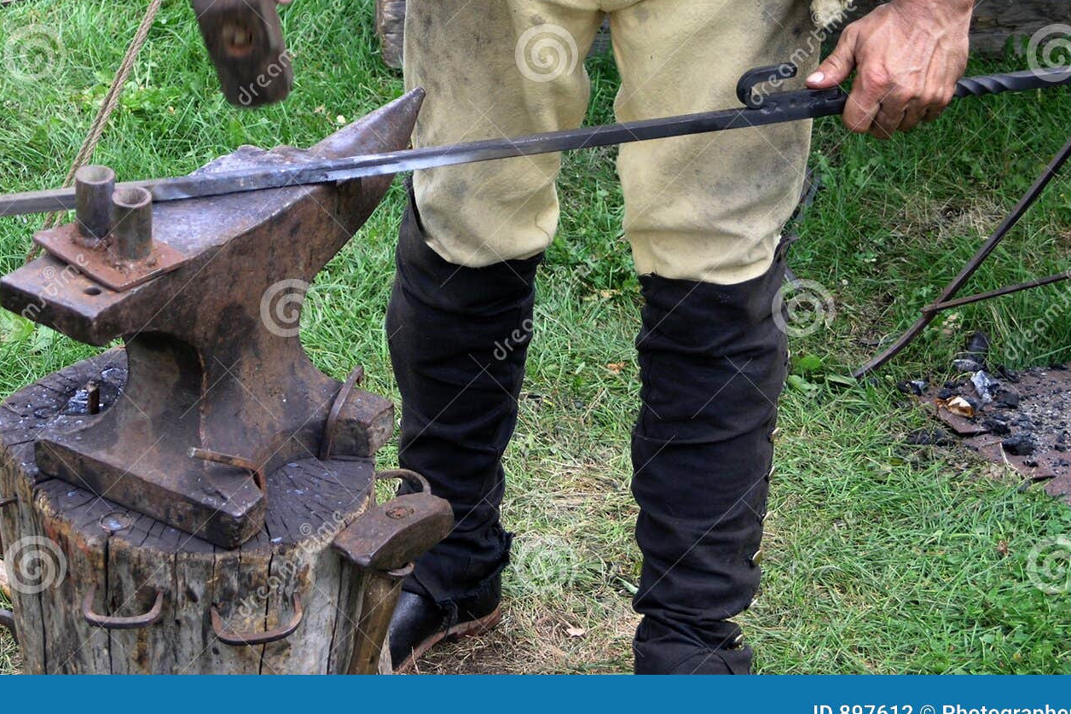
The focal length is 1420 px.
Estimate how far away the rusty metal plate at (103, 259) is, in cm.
186.6
